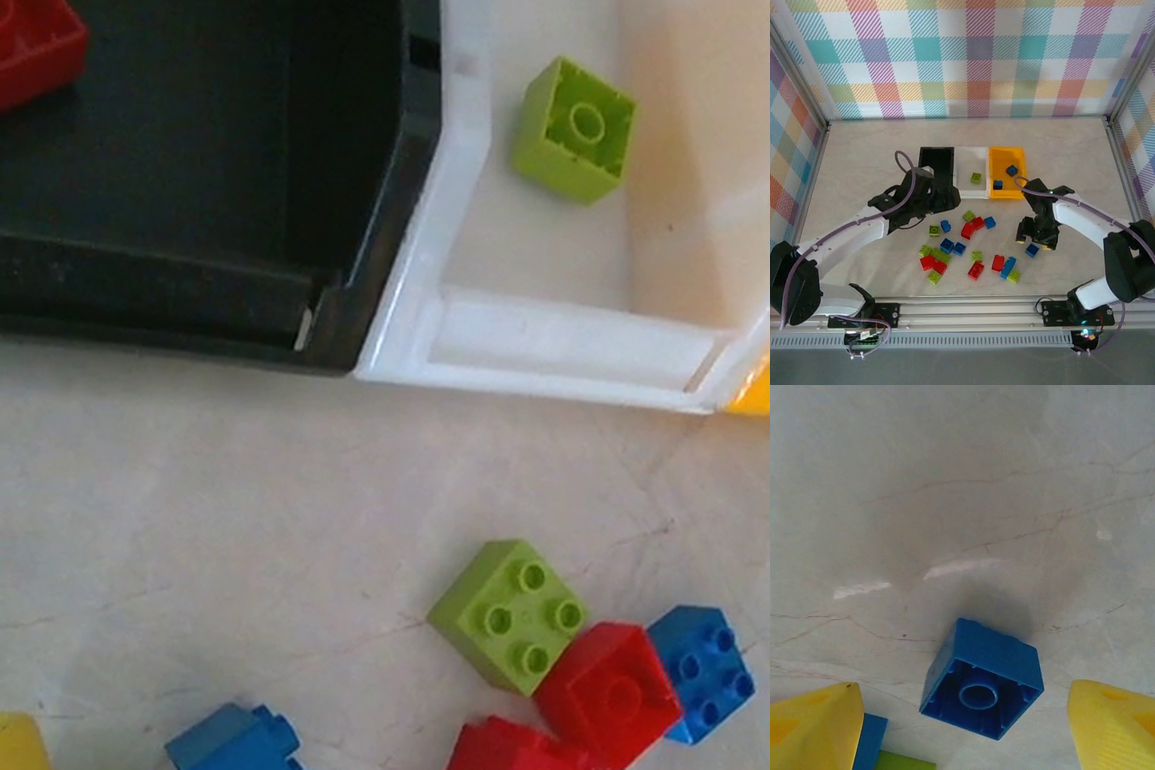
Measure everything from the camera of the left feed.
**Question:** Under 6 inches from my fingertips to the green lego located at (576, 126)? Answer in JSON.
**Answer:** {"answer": false}

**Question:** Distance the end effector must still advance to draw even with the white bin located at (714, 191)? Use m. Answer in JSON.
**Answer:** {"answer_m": 0.197}

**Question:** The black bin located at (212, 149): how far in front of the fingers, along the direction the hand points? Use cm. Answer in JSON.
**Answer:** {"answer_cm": 16.8}

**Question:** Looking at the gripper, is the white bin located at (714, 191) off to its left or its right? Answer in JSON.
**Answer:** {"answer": "right"}

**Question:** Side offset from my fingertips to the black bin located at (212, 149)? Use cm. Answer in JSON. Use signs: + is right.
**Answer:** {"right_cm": -6.5}

